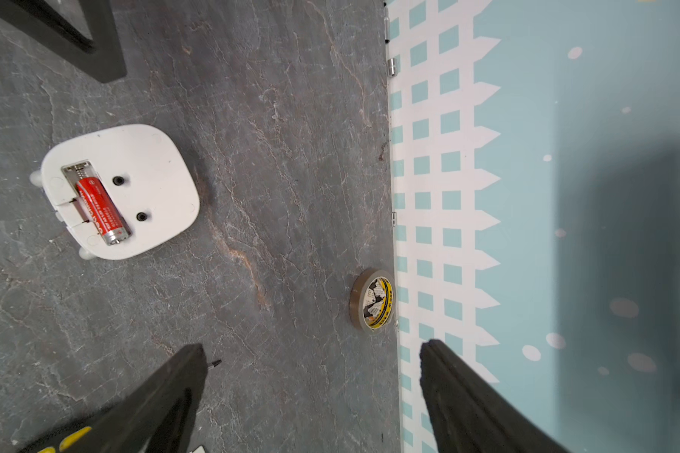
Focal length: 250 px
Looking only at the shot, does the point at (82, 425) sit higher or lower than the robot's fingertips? In the shot, the point at (82, 425) appears lower than the robot's fingertips.
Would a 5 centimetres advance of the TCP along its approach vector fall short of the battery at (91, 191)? Yes.
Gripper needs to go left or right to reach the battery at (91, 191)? Going by the photo, left.
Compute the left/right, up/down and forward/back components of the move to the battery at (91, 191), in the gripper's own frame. The gripper should go 15.9 centimetres to the left, 2.4 centimetres up and 10.7 centimetres forward.
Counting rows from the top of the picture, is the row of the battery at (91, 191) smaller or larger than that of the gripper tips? The row number is smaller for the battery at (91, 191).
